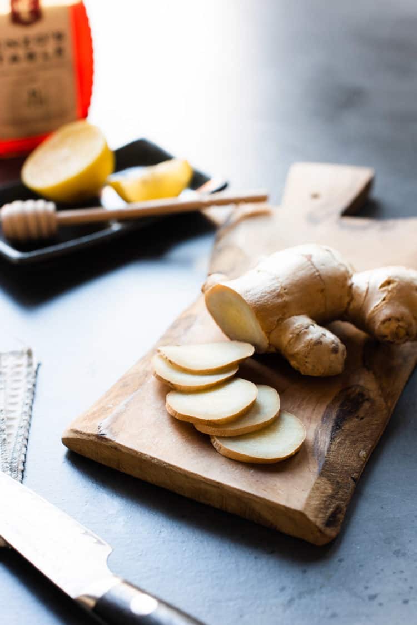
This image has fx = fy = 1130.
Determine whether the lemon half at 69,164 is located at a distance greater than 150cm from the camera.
no
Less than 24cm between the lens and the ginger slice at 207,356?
no
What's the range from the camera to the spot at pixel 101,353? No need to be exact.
Seen from the camera, the spot at pixel 101,353 lies at a depth of 61cm.
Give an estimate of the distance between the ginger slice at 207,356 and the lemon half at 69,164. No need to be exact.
A string stretched from the ginger slice at 207,356 to the lemon half at 69,164 would measure 22cm.
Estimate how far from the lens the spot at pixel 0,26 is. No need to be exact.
In this image, the depth of the spot at pixel 0,26 is roughly 73cm.
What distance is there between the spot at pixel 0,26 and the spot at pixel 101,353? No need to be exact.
The segment joining the spot at pixel 0,26 and the spot at pixel 101,353 has a length of 26cm.
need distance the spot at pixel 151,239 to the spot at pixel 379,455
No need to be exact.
Taking depth into account, the spot at pixel 151,239 and the spot at pixel 379,455 are 23cm apart.
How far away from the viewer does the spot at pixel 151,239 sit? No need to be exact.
The depth at the spot at pixel 151,239 is 70cm.
